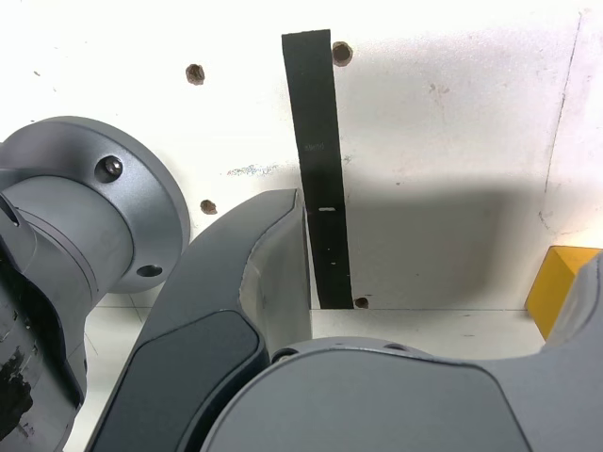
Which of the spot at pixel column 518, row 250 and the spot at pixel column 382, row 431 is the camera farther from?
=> The spot at pixel column 518, row 250
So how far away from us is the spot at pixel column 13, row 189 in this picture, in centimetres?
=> About 16.3 centimetres
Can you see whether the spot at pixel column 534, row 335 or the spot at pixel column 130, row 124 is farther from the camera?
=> The spot at pixel column 534, row 335
